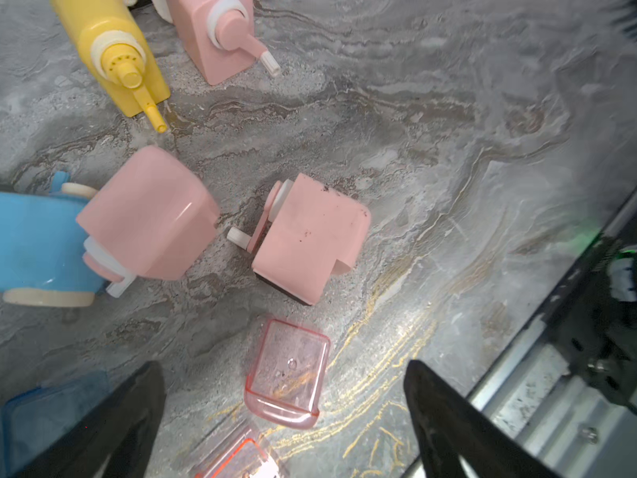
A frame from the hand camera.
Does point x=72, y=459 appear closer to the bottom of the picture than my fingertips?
Yes.
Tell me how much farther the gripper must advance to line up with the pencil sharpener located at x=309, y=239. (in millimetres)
About 95 mm along the axis.
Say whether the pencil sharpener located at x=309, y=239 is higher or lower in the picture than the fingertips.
The pencil sharpener located at x=309, y=239 is higher in the picture.
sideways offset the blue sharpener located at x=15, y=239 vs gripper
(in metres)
Best guess: 0.166 m to the left.
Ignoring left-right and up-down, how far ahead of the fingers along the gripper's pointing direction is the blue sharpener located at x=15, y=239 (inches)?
Around 3.2 in to go.
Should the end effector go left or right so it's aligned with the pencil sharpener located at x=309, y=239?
That's right.
